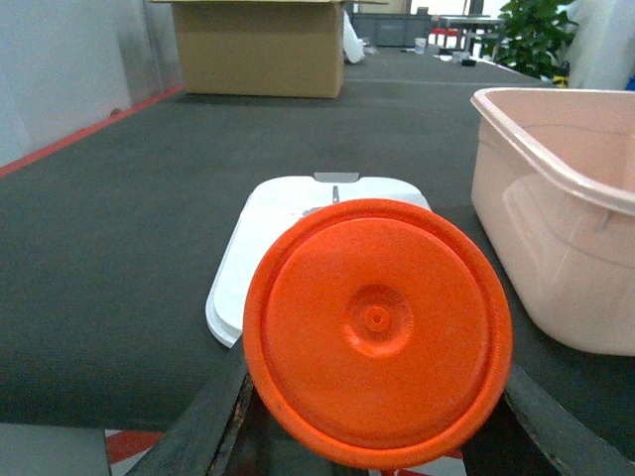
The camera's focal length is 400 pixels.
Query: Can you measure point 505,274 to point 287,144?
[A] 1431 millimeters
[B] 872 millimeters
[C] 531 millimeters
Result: C
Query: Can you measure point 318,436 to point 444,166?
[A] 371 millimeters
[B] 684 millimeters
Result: B
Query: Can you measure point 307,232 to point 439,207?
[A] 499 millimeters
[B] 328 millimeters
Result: A
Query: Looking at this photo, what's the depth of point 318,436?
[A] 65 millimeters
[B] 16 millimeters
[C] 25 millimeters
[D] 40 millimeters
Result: A
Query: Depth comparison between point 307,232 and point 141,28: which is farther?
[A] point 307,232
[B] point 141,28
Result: B
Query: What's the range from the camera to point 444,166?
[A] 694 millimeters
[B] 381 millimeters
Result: A
